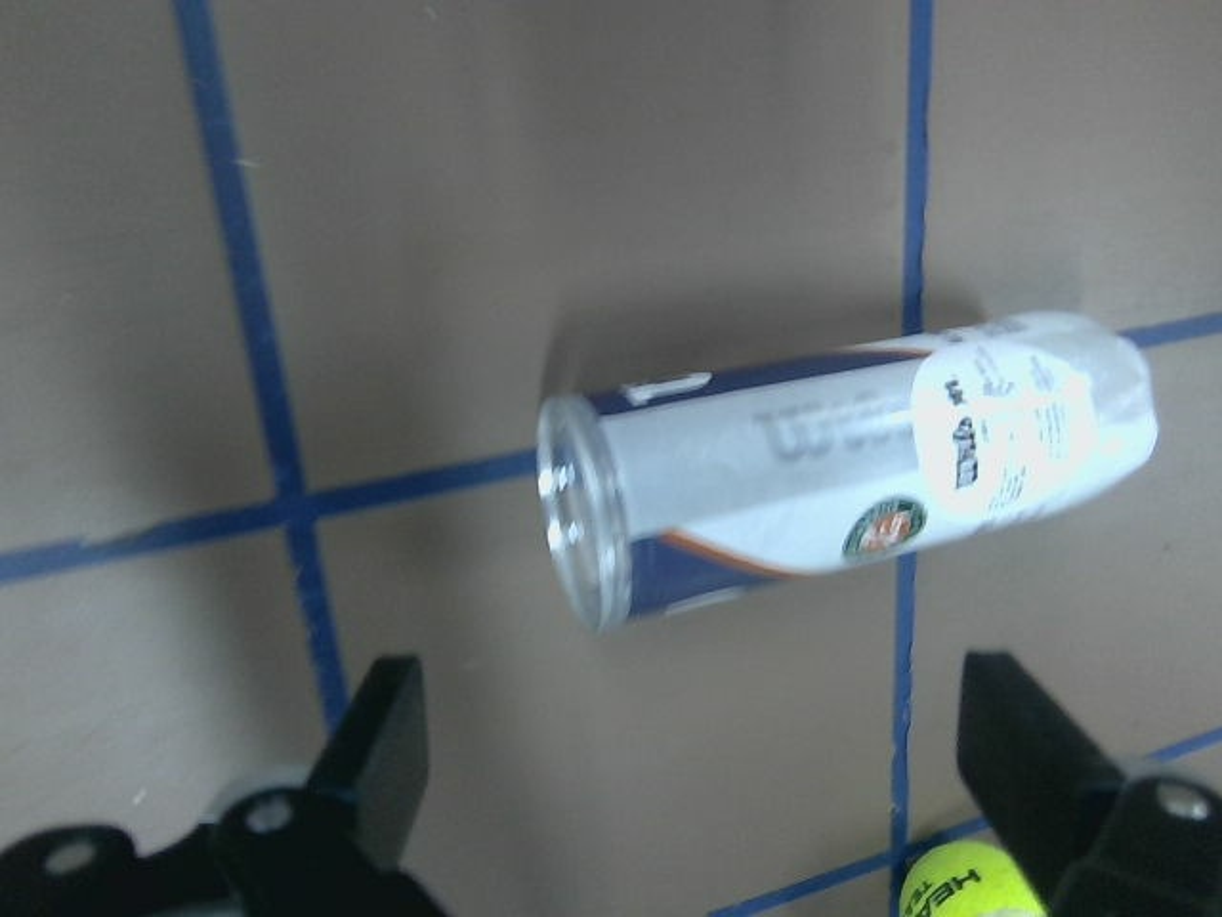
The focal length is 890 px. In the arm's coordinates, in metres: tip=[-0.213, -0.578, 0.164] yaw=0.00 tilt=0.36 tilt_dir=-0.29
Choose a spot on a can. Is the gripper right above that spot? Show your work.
Can: pixel (694, 488)
Spot straight below the gripper: (503, 427)
Offset right in the picture ~ 0.043 m
Offset up in the picture ~ -0.005 m
Picture right, in the arm's axes = (cos(yaw), sin(yaw)) = (cos(0.00), sin(0.00)) = (1.000, 0.000)
Picture up, in the arm's axes = (-sin(yaw), cos(yaw)) = (0.000, 1.000)
Move = offset right * picture right + offset up * picture up = 0.043 * (1.000, 0.000) + (-0.005) * (0.000, 1.000) = (0.043, -0.005) m
New position = tip + move = (-0.213, -0.578) + (0.043, -0.005) = (-0.170, -0.583) m
Distance to move = sqrt(0.043**2 + (-0.005)**2) = 0.043 m
Lined up (within 0.02 m)? 0.043 >= 0.02, so no
